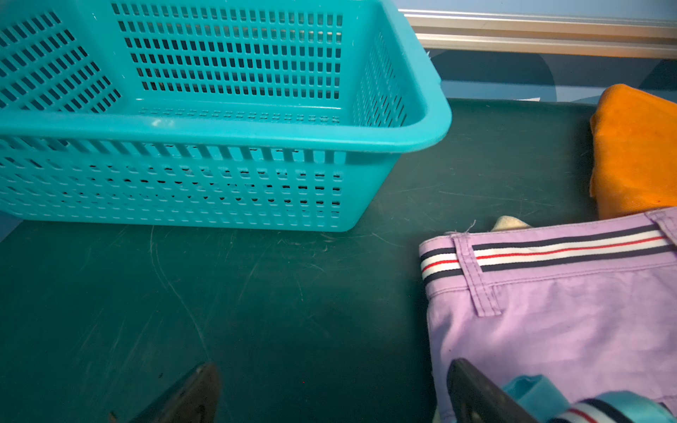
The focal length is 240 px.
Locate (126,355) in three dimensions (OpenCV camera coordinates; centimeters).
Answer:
(-12.8, 8.1, 14.4)

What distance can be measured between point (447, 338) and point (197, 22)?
36.7 centimetres

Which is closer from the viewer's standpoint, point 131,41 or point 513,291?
point 513,291

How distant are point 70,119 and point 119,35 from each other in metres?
0.263

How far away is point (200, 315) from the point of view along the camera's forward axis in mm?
158

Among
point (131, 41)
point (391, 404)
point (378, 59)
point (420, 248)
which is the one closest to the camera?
point (391, 404)

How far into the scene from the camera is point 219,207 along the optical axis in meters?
0.170

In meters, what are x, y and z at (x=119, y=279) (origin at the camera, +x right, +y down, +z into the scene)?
(-0.156, 0.044, 0.170)

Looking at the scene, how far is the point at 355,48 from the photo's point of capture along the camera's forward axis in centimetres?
26.9

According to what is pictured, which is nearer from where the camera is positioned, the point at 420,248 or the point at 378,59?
the point at 420,248

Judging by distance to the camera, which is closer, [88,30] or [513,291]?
[513,291]

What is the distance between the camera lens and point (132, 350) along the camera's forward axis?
5.73 inches

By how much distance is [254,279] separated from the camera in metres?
0.174

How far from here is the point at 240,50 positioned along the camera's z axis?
280 mm

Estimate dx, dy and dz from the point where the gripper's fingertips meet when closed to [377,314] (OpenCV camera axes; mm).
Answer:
(29, 15, 69)

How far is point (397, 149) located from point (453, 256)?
3.66 inches

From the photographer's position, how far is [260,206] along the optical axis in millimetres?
168

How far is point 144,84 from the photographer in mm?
307

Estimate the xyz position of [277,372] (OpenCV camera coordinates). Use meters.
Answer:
(-0.035, 0.089, 0.142)

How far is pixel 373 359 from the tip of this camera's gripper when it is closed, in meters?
0.068

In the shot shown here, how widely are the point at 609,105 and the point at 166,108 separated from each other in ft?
1.783

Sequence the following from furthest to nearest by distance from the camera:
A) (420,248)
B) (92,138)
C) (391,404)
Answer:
(420,248) → (391,404) → (92,138)

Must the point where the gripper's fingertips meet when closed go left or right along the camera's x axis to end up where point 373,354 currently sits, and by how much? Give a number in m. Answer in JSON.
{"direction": "right", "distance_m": 0.024}

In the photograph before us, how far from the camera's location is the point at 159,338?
0.492 ft

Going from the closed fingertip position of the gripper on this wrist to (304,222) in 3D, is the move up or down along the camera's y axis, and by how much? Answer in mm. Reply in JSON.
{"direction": "up", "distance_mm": 44}

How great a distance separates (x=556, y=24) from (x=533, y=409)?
1.314ft

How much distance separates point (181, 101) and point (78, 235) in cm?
20.3
